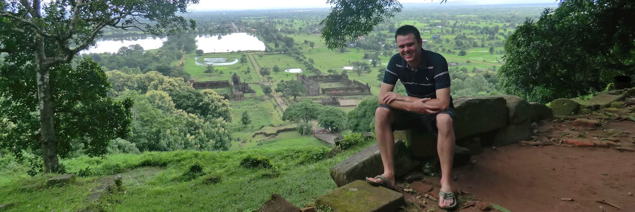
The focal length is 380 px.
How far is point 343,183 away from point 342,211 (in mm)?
762

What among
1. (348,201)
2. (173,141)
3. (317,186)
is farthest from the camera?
(173,141)

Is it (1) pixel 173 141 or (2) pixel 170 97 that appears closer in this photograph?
(1) pixel 173 141

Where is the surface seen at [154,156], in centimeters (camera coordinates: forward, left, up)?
(977, 421, -130)

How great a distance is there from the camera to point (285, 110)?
3497cm

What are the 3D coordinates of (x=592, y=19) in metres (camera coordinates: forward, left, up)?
(8.01, -5.82, 1.83)

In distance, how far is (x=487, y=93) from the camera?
1003 inches

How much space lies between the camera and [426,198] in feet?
10.1

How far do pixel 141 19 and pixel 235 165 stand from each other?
6.03 meters

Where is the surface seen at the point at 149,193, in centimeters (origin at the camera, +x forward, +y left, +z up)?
(588, 261, -136)

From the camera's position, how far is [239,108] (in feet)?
130

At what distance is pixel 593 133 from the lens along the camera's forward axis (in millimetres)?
4309

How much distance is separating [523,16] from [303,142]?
55972mm

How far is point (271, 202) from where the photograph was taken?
2975 mm

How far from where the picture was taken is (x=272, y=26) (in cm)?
7969

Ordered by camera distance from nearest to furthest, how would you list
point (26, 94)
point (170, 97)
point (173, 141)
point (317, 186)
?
point (317, 186)
point (26, 94)
point (173, 141)
point (170, 97)

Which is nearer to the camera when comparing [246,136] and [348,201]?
[348,201]

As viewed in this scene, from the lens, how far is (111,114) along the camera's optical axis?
325 inches

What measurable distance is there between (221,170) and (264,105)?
33.6m

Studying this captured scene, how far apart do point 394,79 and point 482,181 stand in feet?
3.78

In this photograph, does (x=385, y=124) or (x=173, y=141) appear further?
(x=173, y=141)

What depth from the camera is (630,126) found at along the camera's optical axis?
4.52 m

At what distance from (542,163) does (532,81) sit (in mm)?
6542
